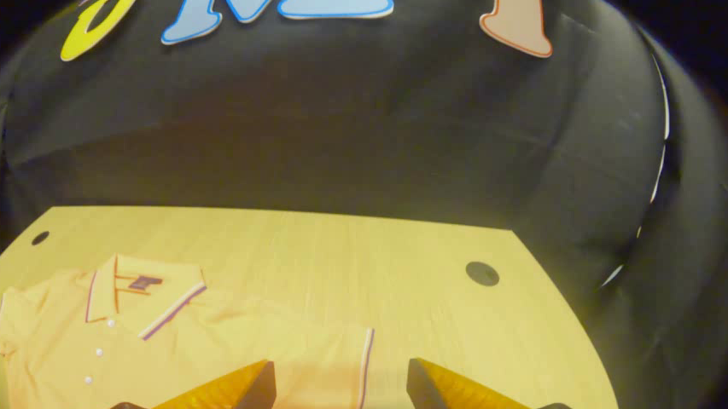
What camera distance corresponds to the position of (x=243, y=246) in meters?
0.36

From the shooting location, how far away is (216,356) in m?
0.19

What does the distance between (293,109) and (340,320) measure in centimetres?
34.2

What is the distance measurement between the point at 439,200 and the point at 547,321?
0.30m

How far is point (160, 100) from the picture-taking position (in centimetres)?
34.0

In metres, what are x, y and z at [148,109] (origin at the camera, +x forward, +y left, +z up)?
(0.343, 0.365, 0.217)

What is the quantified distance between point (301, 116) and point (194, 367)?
397mm

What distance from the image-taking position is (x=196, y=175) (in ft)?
1.38

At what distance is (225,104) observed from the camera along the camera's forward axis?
36.8cm

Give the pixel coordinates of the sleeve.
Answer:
[329,388]

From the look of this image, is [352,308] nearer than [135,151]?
Yes

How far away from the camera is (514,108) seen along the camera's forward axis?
0.41 m

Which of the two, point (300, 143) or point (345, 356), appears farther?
point (300, 143)

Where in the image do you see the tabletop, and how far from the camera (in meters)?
[481,273], 0.375 meters

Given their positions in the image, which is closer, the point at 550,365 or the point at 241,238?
the point at 550,365

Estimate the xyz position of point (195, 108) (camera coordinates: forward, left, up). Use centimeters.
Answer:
(36.2, 26.4, 19.4)

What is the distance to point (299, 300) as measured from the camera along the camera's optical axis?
0.903 feet

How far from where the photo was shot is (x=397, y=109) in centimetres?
40.7

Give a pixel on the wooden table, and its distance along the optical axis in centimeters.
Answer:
[324, 254], 36.8 centimeters

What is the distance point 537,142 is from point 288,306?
527 millimetres

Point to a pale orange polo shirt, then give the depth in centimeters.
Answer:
(137, 347), 16.4 centimeters
